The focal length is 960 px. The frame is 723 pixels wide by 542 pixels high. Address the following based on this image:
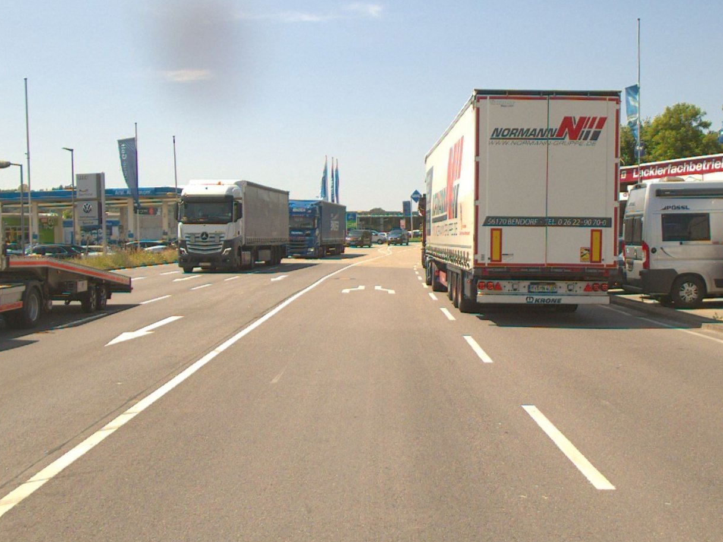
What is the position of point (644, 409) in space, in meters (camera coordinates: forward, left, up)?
(8.67, -2.55, -1.19)

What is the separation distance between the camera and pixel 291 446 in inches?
282

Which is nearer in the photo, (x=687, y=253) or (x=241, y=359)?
(x=241, y=359)

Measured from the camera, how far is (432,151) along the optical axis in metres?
27.2

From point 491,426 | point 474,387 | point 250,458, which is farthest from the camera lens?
point 474,387

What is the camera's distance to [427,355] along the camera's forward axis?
12.7 metres

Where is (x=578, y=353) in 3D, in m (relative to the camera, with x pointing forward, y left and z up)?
(12.69, -2.87, -1.04)

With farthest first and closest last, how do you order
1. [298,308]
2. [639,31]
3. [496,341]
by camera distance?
[639,31]
[298,308]
[496,341]

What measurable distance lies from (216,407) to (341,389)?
1659 millimetres

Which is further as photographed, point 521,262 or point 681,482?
point 521,262

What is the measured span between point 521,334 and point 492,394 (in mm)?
6006

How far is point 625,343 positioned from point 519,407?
544cm

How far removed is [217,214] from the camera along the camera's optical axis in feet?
143

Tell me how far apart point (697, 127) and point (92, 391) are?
247 ft

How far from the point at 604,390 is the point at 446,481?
406 centimetres

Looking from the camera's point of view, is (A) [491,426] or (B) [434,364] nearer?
(A) [491,426]

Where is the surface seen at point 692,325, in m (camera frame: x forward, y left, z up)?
(16.28, -5.63, -0.89)

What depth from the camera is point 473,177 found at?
656 inches

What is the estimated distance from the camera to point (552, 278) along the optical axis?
1908 cm

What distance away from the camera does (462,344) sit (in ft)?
45.6

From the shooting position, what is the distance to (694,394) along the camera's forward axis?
935cm

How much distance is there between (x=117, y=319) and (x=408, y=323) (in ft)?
18.5

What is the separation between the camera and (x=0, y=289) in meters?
15.4
